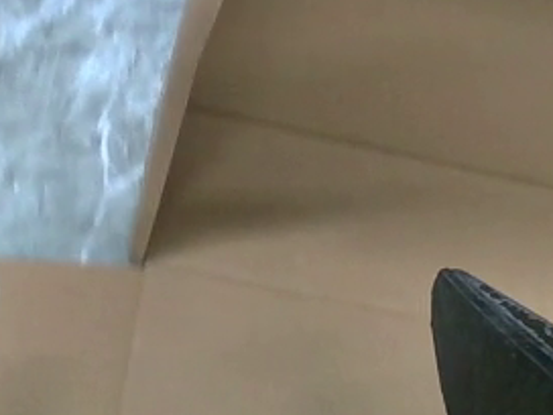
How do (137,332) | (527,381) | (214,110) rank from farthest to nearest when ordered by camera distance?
(214,110) → (137,332) → (527,381)

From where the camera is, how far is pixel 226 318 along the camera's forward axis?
0.844ft

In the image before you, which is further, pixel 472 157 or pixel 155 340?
pixel 472 157

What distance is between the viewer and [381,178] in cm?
29.2

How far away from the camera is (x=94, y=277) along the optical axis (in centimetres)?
24.9

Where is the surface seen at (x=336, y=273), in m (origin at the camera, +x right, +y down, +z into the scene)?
(0.020, 0.022, 0.274)

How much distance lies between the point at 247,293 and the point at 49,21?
116mm

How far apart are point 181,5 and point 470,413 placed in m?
0.205

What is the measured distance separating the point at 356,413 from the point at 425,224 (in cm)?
7.4

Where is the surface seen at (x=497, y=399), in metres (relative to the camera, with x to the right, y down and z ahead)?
(0.031, 0.027, 0.114)

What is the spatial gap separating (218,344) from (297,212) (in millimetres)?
54

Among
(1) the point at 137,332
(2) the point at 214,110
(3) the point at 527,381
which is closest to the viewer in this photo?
(3) the point at 527,381

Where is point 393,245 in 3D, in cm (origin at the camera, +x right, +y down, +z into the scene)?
(4.1, 1.3, 28.5)

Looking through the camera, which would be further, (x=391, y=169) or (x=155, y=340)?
(x=391, y=169)

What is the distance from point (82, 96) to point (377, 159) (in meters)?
0.108

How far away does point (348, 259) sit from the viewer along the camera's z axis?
27.7 cm

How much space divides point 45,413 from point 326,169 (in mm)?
125

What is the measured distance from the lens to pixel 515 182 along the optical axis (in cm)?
30.9

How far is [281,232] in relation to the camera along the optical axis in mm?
273

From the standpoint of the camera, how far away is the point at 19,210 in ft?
0.813

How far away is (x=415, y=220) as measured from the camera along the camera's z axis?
0.954 ft

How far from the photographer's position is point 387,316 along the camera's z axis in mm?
275
